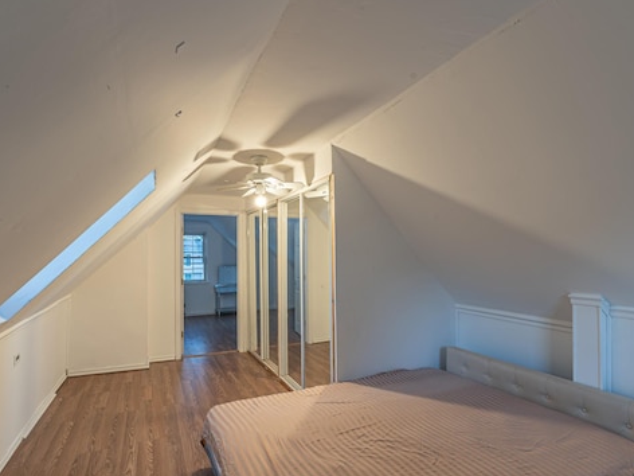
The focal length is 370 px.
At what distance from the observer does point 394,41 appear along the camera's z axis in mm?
1533

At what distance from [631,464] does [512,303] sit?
1.25 m

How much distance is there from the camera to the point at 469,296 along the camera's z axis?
3.23 metres

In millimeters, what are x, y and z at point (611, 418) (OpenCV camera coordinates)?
(1625, 1009, 2177)

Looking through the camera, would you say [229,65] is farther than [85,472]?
No

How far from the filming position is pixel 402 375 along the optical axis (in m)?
2.99

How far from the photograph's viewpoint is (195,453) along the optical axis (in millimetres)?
2414

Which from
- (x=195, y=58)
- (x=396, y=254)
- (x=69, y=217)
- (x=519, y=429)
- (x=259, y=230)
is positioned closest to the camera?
(x=195, y=58)

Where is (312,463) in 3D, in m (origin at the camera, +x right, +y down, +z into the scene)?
(-0.03, 1.06, 1.72)

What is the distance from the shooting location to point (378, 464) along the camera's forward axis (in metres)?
1.73

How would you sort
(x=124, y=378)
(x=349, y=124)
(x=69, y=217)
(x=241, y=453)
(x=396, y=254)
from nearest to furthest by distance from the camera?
(x=69, y=217), (x=241, y=453), (x=349, y=124), (x=396, y=254), (x=124, y=378)

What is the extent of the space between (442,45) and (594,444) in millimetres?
2060

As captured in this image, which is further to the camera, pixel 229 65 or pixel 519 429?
pixel 519 429

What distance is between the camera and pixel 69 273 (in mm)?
2371

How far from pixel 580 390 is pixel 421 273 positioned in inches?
51.7

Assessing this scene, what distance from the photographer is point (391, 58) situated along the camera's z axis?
1.67m

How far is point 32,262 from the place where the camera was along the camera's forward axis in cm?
146

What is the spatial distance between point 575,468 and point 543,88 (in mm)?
1650

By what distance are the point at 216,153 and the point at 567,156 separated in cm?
227

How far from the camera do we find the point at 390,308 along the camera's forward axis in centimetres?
312

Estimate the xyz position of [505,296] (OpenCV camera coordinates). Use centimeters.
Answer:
(140, 45, 291)

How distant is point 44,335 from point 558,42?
3.95 meters

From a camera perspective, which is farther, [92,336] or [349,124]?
[92,336]
